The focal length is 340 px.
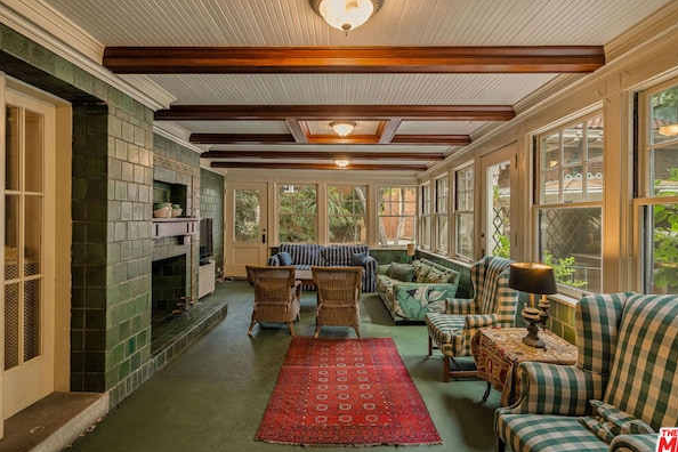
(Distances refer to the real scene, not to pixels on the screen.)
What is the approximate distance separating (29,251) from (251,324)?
2.33 metres

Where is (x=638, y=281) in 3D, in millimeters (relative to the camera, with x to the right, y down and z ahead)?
(1905, 352, 2127)

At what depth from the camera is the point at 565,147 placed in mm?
2910

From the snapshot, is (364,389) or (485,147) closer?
(364,389)

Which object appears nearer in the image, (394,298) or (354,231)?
(394,298)

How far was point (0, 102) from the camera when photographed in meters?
1.99

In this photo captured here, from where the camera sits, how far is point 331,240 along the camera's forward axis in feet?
26.2

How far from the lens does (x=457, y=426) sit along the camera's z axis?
2351 mm

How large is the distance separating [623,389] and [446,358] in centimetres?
146

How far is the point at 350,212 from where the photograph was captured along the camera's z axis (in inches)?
314

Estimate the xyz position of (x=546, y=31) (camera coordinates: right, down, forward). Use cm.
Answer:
(130, -122, 210)

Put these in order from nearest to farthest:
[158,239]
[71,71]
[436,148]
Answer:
[71,71] < [158,239] < [436,148]

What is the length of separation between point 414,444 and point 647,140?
7.94 feet

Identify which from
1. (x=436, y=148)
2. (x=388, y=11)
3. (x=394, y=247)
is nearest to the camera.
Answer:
(x=388, y=11)

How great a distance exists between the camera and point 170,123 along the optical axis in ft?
14.0

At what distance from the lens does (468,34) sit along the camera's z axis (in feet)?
7.06

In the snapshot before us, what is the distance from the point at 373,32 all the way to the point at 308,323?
12.0 ft

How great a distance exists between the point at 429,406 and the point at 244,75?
3004 millimetres

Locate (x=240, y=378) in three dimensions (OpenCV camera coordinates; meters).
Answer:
(-0.88, 1.36, 3.08)

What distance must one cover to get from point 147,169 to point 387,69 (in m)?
2.26

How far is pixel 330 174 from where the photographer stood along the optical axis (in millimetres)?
7801

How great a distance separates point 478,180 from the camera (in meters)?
4.42
